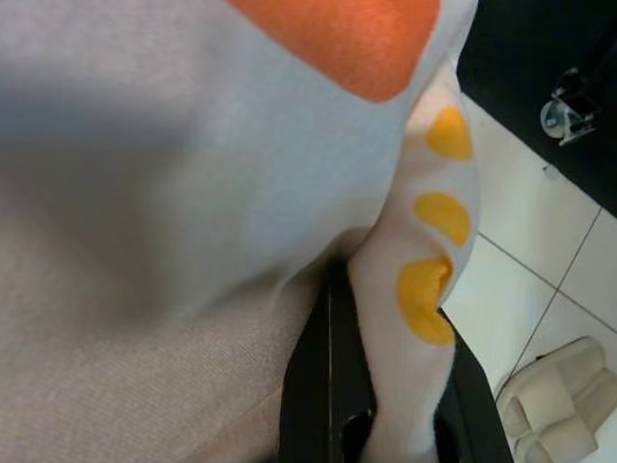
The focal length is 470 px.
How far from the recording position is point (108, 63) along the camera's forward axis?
6.1cm

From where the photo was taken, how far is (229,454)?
86mm

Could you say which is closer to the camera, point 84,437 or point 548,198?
point 84,437

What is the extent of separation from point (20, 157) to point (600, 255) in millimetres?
1067

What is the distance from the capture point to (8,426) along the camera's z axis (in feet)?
0.216

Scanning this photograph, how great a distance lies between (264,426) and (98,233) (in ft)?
0.155

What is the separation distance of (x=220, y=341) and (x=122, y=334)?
0.016 m

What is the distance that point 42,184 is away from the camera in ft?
0.209

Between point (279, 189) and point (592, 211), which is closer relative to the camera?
point (279, 189)

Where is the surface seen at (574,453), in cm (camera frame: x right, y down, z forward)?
(51.6, 42.8, 89.4)

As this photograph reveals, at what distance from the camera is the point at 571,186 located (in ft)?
2.912

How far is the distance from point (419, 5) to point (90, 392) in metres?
0.074

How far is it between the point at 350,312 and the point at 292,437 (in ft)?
0.066

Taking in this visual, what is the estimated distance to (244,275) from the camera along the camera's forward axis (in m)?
0.076

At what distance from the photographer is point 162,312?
0.074 m

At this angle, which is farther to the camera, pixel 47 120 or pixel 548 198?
pixel 548 198

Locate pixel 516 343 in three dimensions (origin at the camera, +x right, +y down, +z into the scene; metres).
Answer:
(0.407, 0.220, 0.902)

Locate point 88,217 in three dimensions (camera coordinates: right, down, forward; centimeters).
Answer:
(-3.1, -0.2, 6.7)

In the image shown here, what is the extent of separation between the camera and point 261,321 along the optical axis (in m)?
0.084

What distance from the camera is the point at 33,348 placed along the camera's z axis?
0.067m

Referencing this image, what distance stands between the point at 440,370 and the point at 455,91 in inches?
2.47
